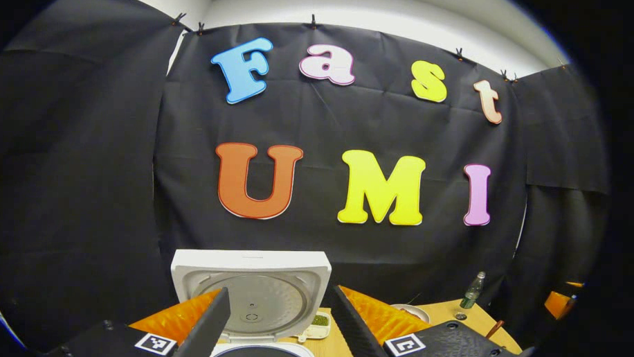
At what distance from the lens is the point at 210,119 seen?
2.521ft

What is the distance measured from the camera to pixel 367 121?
2.610 feet

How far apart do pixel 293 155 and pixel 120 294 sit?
0.89m

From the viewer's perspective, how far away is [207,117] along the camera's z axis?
766mm

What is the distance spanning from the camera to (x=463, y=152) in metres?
0.75

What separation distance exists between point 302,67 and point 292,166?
46.8 cm

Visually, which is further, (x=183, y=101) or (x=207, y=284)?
(x=183, y=101)

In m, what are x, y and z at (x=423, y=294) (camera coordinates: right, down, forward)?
(0.464, 0.530, 0.725)

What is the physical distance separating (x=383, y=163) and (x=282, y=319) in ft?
2.17

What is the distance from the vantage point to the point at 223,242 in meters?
0.72

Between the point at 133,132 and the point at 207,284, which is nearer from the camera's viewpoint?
the point at 207,284

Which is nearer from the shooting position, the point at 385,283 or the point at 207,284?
the point at 207,284

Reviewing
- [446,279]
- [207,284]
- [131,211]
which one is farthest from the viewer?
[446,279]

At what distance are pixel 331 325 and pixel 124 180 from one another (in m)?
0.88

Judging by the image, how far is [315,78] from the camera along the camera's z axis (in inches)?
31.51

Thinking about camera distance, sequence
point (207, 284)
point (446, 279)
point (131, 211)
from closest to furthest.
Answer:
point (207, 284) → point (131, 211) → point (446, 279)

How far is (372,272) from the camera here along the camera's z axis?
0.73 meters

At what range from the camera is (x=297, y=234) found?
2.461 feet

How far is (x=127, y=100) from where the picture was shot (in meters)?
0.52

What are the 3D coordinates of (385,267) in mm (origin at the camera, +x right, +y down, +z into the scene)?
(264, 367, 737)

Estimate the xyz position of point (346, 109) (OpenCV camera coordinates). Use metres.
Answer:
(0.116, -0.295, 0.798)

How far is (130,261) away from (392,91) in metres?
1.25

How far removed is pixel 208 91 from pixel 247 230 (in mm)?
659
